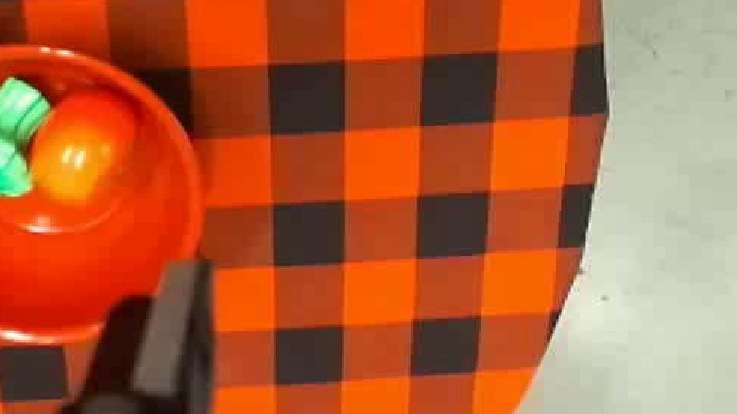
with the red bowl located at (24, 262) as reference, is the red toy tomato located at (85, 139) up or down in the image
=> Up.
Which direction must the red toy tomato located at (85, 139) be moved, horizontally, to be centred in the photograph?
=> Right.
From what you can see, is the red toy tomato located at (85, 139) too wide to fit between fingers opened to 5.7 cm? (yes/no)
=> No.
